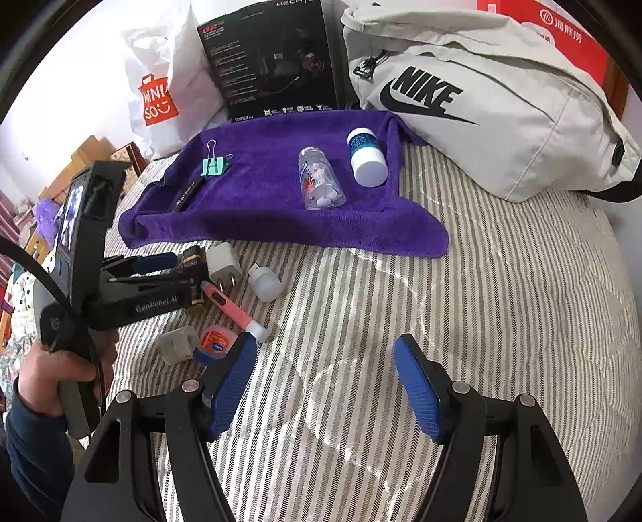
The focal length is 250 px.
Query: does the camera sit more than 0.4 m from the spot at (356,125)
Reply YES or NO.
Result: NO
Query: Find the distance between the spot at (282,172) and the camera. Reply in plain English.
Result: The scene depth at the spot at (282,172) is 0.285 m.
Query: What's the z-distance of the spot at (476,158) from the camera? Reply in plain English.
Result: The distance from the camera to the spot at (476,158) is 0.209 m.
Query: Depth to the spot at (213,397), please. Reply in plain English.
Result: The image puts the spot at (213,397) at a depth of 0.068 m.
